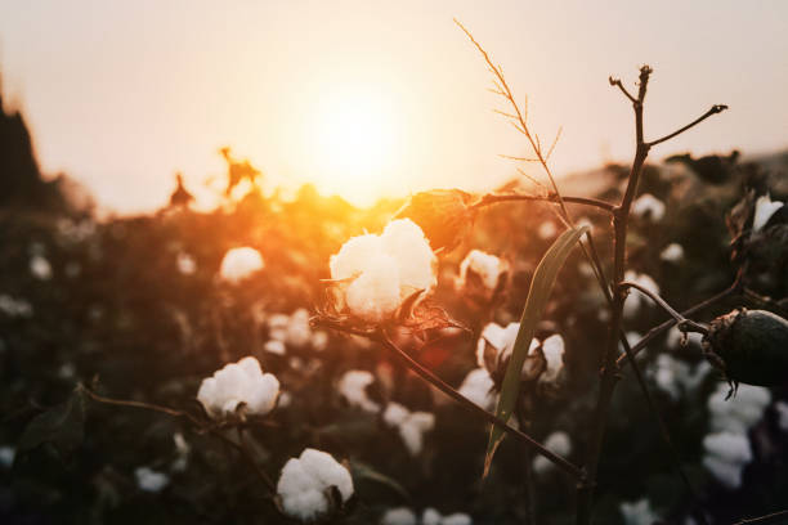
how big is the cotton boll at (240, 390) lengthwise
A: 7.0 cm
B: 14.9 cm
A: 7.0 cm

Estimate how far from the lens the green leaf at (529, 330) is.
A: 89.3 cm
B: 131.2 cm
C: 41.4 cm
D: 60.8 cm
C: 41.4 cm

